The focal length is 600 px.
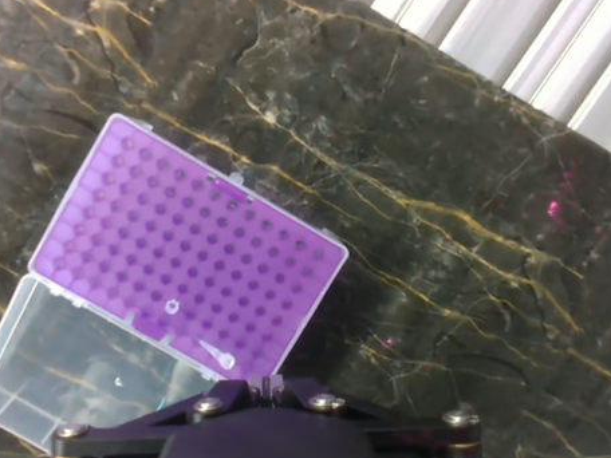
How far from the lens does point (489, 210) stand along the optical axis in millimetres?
321

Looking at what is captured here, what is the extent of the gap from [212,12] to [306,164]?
0.09 metres

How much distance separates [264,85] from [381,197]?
8.4 centimetres

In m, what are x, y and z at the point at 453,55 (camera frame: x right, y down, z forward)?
(0.075, -0.088, 0.310)

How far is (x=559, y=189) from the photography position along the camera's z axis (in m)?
0.32

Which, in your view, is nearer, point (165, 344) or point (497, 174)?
point (165, 344)

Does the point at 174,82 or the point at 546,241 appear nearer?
the point at 174,82

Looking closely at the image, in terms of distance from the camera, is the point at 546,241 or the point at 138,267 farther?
the point at 546,241

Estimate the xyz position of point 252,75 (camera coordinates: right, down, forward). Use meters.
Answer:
(-0.027, -0.078, 0.306)

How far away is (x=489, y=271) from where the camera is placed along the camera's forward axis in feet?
1.07

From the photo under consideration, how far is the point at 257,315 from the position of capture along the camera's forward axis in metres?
0.28

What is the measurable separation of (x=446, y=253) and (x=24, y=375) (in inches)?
9.19

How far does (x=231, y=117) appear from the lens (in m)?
0.31

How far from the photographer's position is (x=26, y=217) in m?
0.31

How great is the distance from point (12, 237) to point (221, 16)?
0.16 meters

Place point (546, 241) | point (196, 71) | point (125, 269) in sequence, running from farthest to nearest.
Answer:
point (546, 241) → point (196, 71) → point (125, 269)

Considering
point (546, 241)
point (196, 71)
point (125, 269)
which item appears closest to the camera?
point (125, 269)

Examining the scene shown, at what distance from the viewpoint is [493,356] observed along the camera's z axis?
1.092 feet

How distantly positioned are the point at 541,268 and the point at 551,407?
77 millimetres

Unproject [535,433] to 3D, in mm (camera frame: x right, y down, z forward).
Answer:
(125, 111, 340)

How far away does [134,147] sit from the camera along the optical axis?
0.866 feet

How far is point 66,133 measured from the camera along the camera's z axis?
305 millimetres

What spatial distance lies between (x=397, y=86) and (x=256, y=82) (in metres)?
0.07
